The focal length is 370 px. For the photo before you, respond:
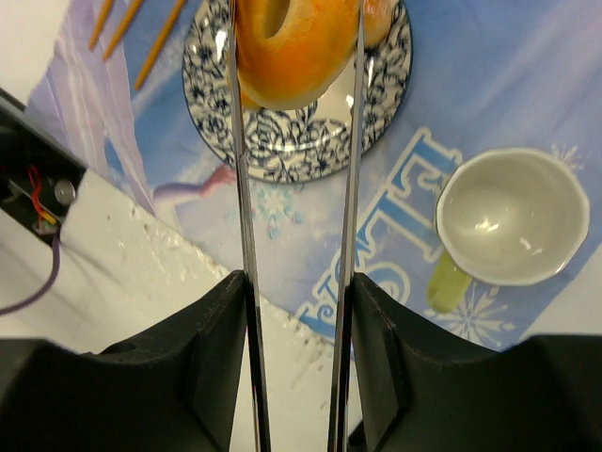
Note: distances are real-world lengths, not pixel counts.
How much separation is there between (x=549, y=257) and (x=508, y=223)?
0.088m

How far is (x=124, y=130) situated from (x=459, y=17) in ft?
1.155

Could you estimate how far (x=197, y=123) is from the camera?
36.3cm

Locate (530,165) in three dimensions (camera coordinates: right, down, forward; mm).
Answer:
(138, -35, 219)

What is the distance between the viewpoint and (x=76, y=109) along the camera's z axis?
42.6cm

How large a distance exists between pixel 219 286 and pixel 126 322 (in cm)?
38.0

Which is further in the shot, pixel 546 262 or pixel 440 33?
pixel 440 33

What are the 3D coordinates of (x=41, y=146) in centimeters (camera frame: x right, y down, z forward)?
(-30.6, -9.3, 43.9)

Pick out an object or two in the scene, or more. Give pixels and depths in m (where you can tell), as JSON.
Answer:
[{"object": "patterned plate", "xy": [310, 152], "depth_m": 0.349}, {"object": "ring donut", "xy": [296, 48]}]

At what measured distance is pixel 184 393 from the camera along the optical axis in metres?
0.071

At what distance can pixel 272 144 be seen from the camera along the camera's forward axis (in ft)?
1.179

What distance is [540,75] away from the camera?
0.979 feet

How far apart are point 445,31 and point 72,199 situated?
0.436 metres

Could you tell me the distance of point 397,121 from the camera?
0.330 m

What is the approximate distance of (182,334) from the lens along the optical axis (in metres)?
0.081

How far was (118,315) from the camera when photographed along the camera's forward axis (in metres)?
0.445

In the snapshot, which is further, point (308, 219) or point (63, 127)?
point (63, 127)

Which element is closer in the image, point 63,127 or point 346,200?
point 346,200
